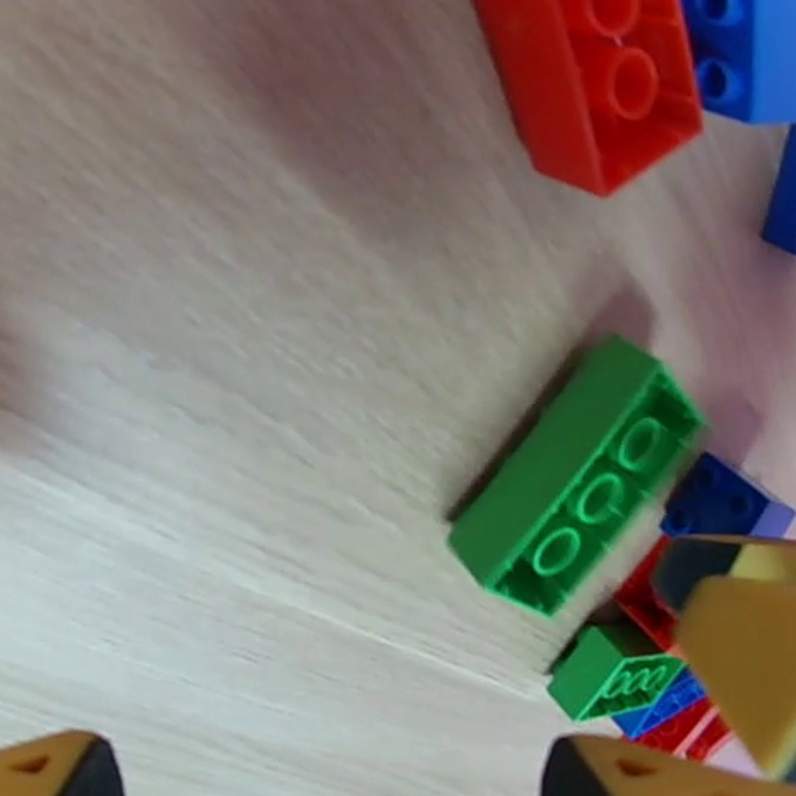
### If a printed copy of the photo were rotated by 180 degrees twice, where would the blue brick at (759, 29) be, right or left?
right

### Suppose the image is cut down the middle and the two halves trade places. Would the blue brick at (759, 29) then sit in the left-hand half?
yes

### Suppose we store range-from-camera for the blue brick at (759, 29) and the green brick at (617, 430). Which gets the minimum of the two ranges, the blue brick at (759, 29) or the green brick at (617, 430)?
the blue brick

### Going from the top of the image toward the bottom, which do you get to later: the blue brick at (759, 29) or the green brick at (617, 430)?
the green brick

